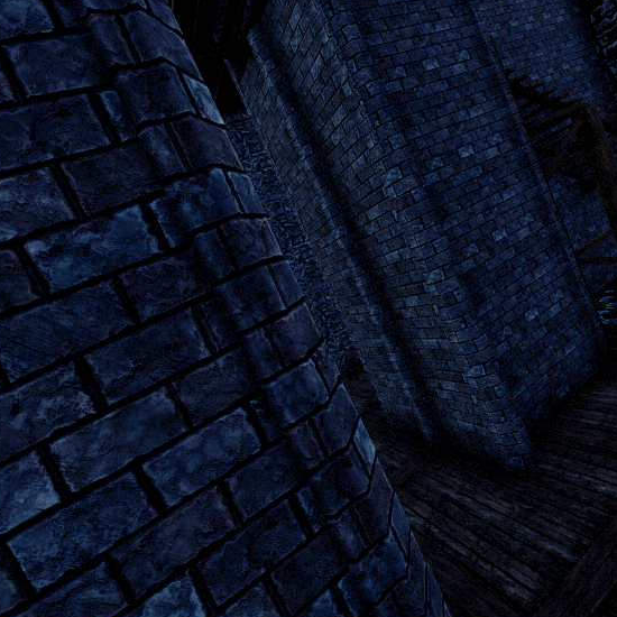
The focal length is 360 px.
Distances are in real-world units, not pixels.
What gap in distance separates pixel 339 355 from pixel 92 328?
12060 millimetres

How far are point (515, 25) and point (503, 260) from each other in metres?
8.13

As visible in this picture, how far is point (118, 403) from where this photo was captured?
1086mm

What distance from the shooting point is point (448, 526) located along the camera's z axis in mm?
4990

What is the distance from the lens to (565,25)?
35.5 feet

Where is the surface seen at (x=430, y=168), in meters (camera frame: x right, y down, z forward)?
(1.91, -2.20, 5.74)

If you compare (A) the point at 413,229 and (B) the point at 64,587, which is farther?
(A) the point at 413,229

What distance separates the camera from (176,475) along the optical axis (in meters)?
1.13

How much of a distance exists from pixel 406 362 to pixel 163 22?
600 centimetres

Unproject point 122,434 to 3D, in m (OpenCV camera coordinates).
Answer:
(-0.57, 0.39, 1.08)

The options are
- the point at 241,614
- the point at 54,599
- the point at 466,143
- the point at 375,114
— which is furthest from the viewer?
the point at 466,143

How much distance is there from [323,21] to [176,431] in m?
5.53

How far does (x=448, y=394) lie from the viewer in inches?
235

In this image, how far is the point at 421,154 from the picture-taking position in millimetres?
5694

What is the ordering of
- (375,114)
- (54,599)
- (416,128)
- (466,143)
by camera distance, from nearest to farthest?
(54,599) → (375,114) → (416,128) → (466,143)

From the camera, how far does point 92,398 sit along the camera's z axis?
1.06m

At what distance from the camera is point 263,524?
1.23 m

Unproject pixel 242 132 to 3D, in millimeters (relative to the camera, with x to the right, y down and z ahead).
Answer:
(-2246, -5960, 12178)

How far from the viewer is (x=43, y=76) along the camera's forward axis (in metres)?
1.08

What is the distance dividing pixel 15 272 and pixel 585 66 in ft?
50.0

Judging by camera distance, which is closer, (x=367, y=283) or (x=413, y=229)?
(x=413, y=229)

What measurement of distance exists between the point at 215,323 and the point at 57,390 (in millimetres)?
497

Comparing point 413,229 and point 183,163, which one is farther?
point 413,229
